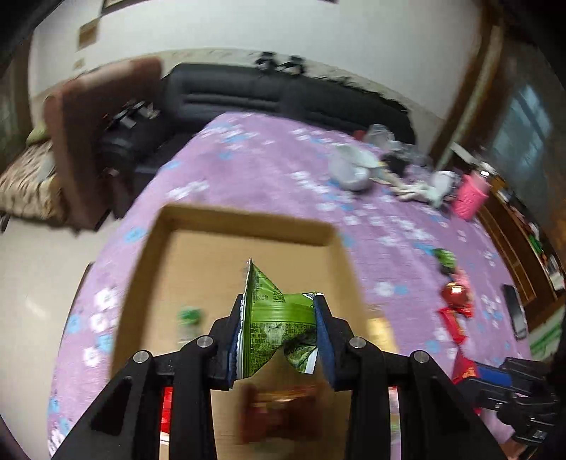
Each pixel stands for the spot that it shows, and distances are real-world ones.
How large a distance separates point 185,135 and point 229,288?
132.3cm

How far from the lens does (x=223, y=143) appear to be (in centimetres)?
39.9

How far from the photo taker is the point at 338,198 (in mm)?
351

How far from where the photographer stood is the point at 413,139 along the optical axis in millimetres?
1263

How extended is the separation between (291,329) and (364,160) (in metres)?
0.380

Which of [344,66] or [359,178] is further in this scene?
[344,66]

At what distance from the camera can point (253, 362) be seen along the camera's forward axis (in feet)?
0.275

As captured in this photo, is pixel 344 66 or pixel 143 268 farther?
pixel 344 66

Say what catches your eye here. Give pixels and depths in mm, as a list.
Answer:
- purple flowered tablecloth [269, 166]: 372 mm
- dark sofa [230, 92]: 1093 mm
- cardboard box [226, 262]: 225 mm
- green snack packet [274, 320]: 95 mm

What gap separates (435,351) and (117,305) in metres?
0.367

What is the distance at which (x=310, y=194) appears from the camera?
342 millimetres

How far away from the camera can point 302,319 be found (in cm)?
10.3

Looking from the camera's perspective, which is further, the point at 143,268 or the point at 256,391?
the point at 143,268

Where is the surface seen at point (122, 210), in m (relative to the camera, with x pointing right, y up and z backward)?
(-0.966, 0.206, -1.073)

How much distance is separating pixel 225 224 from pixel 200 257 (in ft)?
0.155

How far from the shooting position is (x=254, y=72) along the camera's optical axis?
1.063m

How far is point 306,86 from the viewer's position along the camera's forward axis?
3.642 feet

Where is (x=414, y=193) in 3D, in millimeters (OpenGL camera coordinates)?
(307, 115, -420)
